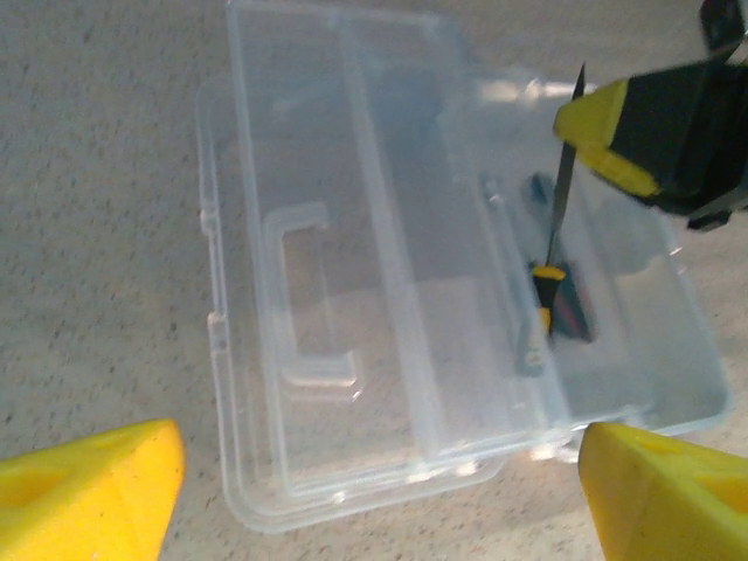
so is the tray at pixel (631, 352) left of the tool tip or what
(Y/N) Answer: N
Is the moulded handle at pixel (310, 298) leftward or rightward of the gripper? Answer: left
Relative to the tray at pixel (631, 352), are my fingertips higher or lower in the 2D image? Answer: lower
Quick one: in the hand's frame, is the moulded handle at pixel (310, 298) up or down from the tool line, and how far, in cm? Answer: 8.0 down
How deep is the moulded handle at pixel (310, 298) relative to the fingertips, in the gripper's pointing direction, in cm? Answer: 20.4
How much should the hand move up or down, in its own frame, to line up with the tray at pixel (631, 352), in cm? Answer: 14.5 down
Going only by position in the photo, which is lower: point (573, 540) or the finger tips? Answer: point (573, 540)
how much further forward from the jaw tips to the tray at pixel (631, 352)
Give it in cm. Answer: 23.5
